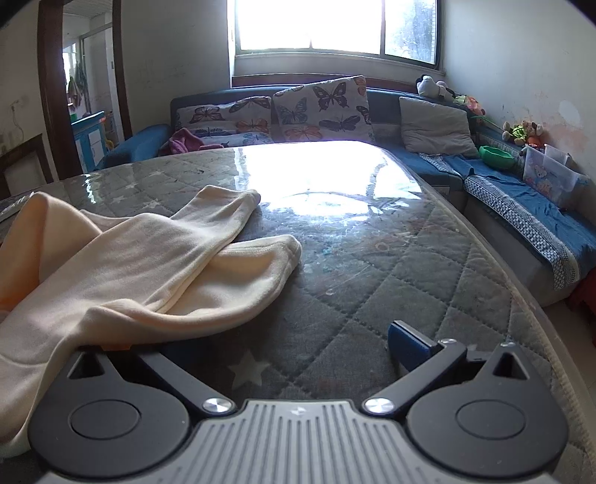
Input: How far does the camera sit from the point at column 279, row 102?
1. 37.2 inches
2. 58.7 inches
3. 23.6 inches
4. 92.5 inches
Output: 2
Input: Say the depth of the point at column 200, row 85.
1. 59.3 inches
2. 28.6 inches
Output: 1
Input: What distance separates the point at column 84, row 221 from the camera?
1. 6.6 inches
2. 3.4 inches
Output: 1
Input: how far away is the point at column 285, row 305 from the camera in this shot
1. 13.5 inches
2. 1.7 inches
3. 3.4 inches
4. 6.8 inches
Output: 4
Input: Which is closer: the point at column 295, row 392, the point at column 196, row 149?
1. the point at column 295, row 392
2. the point at column 196, row 149
Output: 1
Input: Estimate the distance from the camera to the point at column 254, row 271.
1. 11.2 inches
2. 7.0 inches
3. 28.8 inches
4. 18.0 inches
Output: 2
